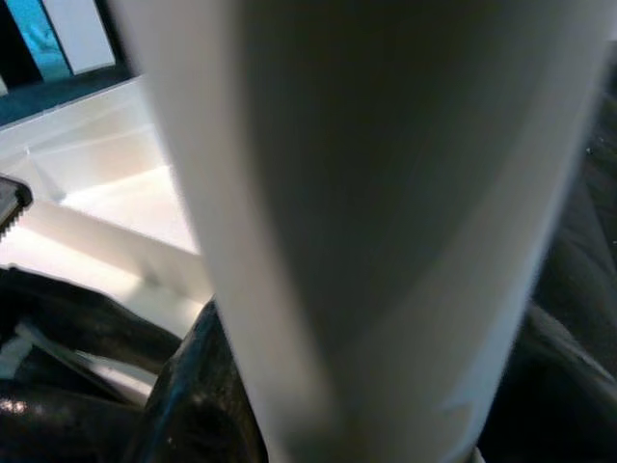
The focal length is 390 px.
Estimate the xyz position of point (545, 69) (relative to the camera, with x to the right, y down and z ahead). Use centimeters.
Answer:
(4.3, -2.9, 7.1)

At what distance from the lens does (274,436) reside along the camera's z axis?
0.061m

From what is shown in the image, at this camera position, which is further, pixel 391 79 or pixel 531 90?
pixel 531 90

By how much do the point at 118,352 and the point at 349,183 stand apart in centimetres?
11.2

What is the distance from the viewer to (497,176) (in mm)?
62

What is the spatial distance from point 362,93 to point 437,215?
0.019 metres

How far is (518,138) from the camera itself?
76mm

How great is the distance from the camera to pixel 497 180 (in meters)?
0.063

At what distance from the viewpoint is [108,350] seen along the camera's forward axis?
0.408 ft

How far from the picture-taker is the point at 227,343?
6.3cm

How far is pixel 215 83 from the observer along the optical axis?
0.050 meters

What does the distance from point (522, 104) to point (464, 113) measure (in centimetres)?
2.4

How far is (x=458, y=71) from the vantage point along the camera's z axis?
4.7cm

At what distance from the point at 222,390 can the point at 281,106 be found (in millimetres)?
41

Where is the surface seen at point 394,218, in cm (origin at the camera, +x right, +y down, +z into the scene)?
(1.1, -0.1, 5.0)

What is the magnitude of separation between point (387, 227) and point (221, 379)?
34 mm

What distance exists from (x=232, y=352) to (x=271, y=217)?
0.080ft

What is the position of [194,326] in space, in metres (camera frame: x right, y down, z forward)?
(-0.022, 0.019, 0.073)

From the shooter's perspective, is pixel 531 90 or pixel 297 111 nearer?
pixel 297 111

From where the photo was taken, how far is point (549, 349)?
62mm
